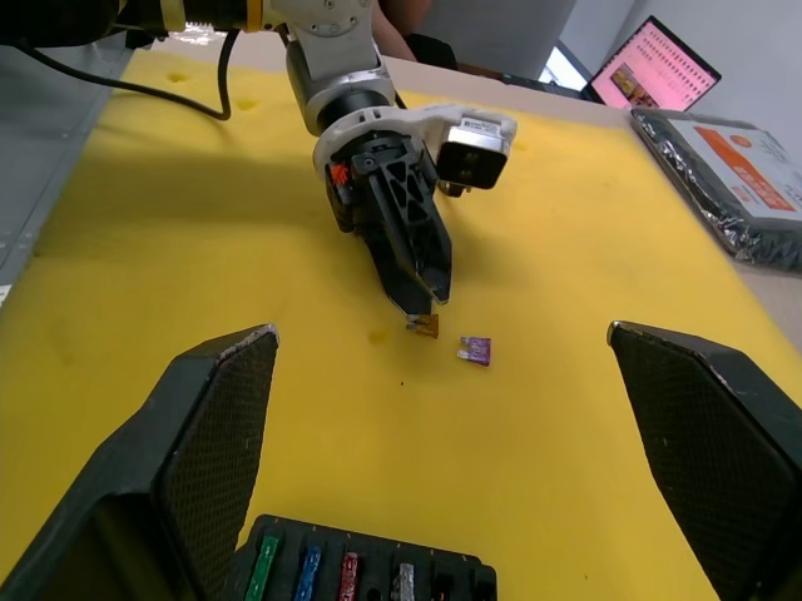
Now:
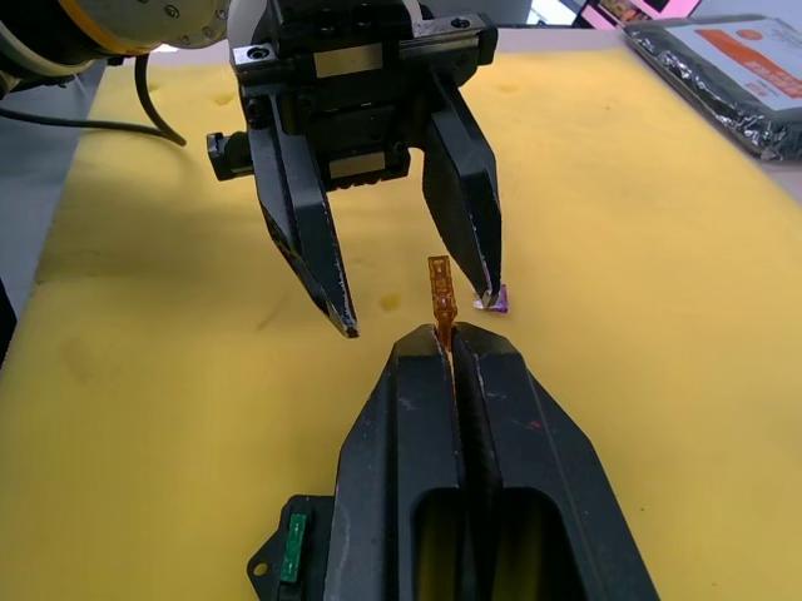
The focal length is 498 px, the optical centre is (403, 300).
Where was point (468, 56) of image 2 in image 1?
moved
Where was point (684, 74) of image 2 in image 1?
[679, 166]
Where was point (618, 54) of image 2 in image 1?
[622, 134]
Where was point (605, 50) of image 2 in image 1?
[612, 128]
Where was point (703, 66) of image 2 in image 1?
[697, 162]
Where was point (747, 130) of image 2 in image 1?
[727, 230]
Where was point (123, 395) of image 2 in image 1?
[106, 386]
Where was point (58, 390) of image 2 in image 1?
[41, 369]
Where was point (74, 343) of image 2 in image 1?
[64, 325]
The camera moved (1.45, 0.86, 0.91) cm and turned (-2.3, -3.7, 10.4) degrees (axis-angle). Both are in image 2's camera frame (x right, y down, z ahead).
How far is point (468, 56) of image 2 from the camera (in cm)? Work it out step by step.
In image 1: it moved, so can't triangulate
Depth by eye ~ 16.3 cm
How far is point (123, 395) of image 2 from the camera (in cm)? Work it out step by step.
In image 1: (106, 386)
Lens distortion: small
Corrected for the turn = (106, 386) rotated by (2.3, 3.7, -10.4) degrees = (167, 410)
Shift in x = 167 - 123 = 44 px
Pixels from centre = 167 - 403 = -236 px
Depth = (focal length * move right - pixels from centre * move ahead) / shift = (498 * 1.45 - (-236) * 0.91) / 44 = (722.1 - (-214.76)) / 44 = 936.86 / 44 = 21.3 cm
